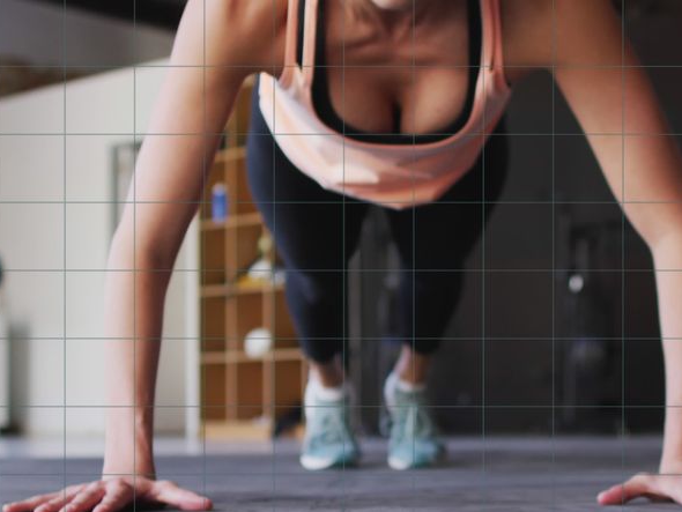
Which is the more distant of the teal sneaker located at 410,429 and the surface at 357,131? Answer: the teal sneaker located at 410,429
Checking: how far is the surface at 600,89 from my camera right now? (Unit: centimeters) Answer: 182.6 cm
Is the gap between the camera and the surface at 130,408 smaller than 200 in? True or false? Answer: true
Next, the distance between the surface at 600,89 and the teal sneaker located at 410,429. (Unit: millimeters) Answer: 757 mm
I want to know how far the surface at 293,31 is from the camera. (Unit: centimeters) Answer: 177.8 cm
